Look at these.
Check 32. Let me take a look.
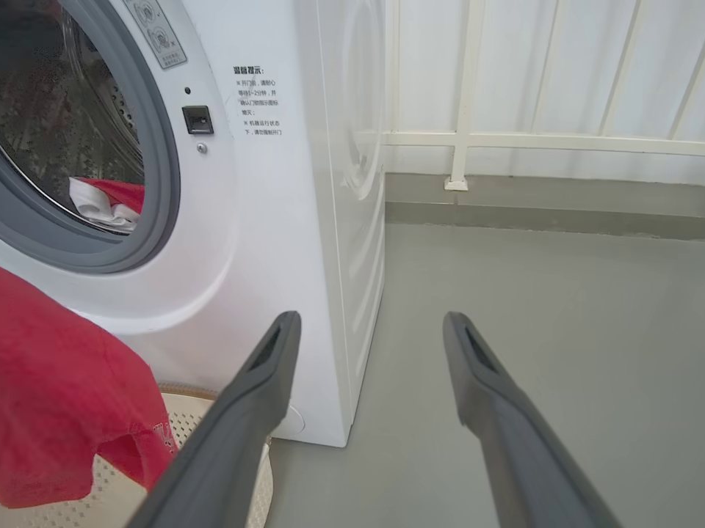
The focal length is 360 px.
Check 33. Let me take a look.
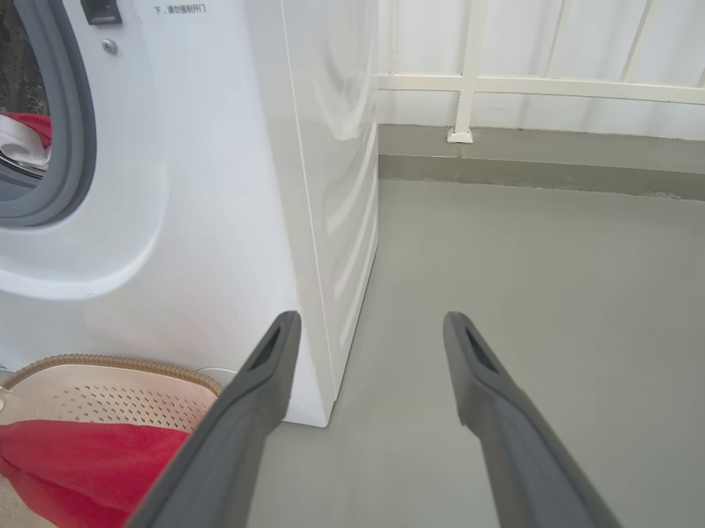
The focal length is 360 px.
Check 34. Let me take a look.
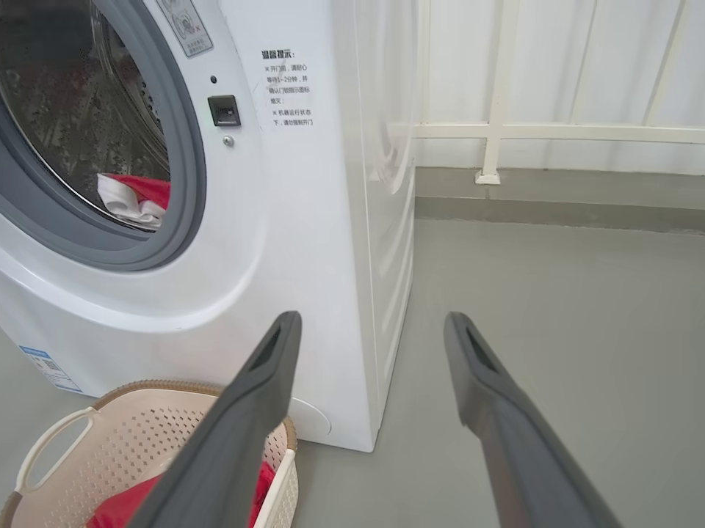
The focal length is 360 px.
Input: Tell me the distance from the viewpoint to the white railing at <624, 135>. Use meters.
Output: 0.931 m
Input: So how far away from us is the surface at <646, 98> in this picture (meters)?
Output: 0.913 m
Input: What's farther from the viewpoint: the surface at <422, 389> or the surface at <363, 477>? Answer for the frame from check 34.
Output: the surface at <422, 389>
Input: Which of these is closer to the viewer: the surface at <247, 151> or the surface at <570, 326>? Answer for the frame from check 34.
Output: the surface at <247, 151>
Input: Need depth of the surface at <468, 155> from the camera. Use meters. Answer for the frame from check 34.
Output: 1.113 m
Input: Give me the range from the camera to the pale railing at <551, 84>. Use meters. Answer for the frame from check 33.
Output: 0.899 m
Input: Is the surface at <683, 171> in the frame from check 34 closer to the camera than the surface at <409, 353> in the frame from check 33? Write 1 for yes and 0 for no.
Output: 0
